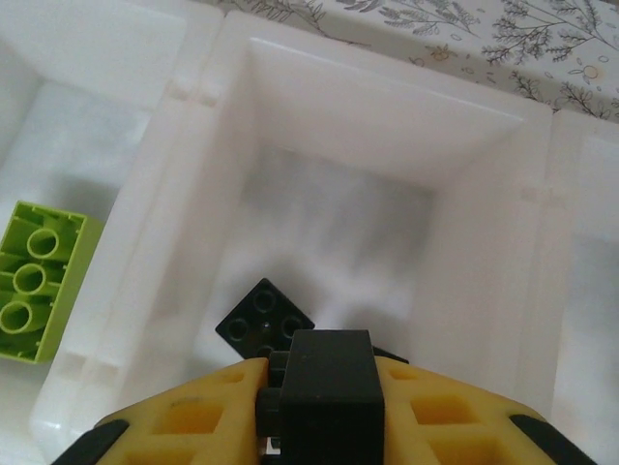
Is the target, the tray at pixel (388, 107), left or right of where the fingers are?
right
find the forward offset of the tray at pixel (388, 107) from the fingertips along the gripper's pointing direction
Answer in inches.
3.1 inches
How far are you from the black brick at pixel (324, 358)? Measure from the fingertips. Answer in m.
0.017 meters
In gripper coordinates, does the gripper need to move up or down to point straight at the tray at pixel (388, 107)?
up
